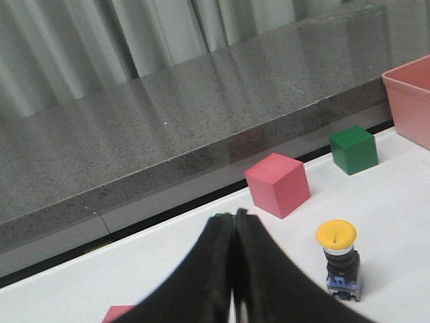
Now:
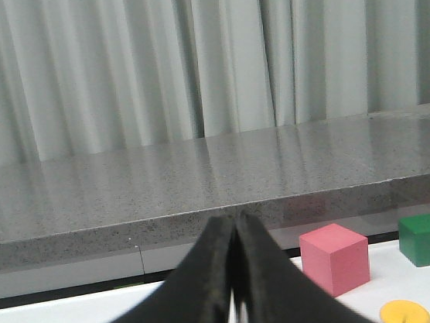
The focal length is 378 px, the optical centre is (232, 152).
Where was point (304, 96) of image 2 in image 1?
[231, 15]
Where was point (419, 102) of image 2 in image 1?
[342, 1]
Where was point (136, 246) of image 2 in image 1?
[94, 212]
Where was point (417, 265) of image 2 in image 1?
[349, 173]
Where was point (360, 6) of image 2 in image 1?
out of view
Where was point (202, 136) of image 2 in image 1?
[136, 77]
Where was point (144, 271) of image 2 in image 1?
[109, 231]
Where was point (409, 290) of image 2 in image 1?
[343, 199]
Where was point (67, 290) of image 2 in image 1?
[39, 265]
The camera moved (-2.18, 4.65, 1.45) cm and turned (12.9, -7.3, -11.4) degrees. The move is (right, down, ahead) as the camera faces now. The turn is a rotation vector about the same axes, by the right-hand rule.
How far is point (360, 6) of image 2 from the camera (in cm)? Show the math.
Match in image 1: out of view, so can't triangulate
Estimated depth ≈ 112.6 cm
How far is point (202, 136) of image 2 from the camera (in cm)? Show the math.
Match in image 1: (136, 77)
Lens distortion: small
Without the rotation = (136, 77) rotated by (-12.9, 7.3, 11.4) degrees = (195, 151)
Parallax in y = 151 - 136 = 15 px
Pixels from centre = 151 - 152 = -1 px
Depth = (focal length × move down - pixels from centre × move ahead) / parallax = (378 × 4.65 - (-1) × 1.45) / 15 = (1757.7 - (-1.45)) / 15 = 1759.15 / 15 = 117.3 cm
